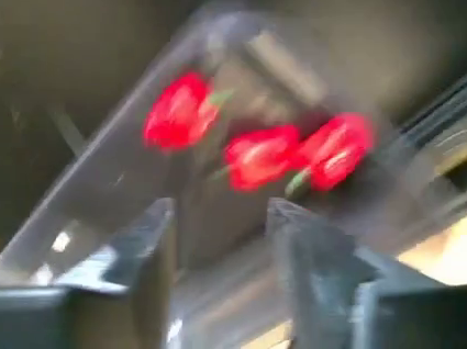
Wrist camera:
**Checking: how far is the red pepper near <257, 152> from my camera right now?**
Close to 201 millimetres.

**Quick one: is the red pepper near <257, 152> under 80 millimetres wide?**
yes

